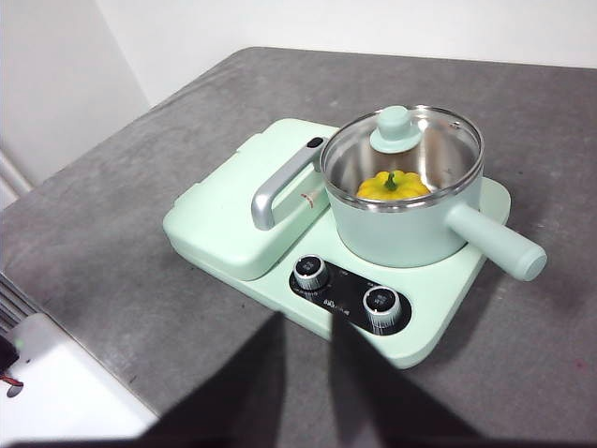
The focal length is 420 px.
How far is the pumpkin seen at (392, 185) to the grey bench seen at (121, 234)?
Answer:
44.7 cm.
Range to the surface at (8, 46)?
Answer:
125.1 cm.
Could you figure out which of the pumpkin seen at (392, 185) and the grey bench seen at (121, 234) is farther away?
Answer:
The grey bench.
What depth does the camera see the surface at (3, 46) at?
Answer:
124.1 cm.
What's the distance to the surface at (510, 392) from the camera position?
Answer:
37.0 cm.
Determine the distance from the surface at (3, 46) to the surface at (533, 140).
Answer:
141.6 cm.
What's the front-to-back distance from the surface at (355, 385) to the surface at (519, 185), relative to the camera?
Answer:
45.4 cm.
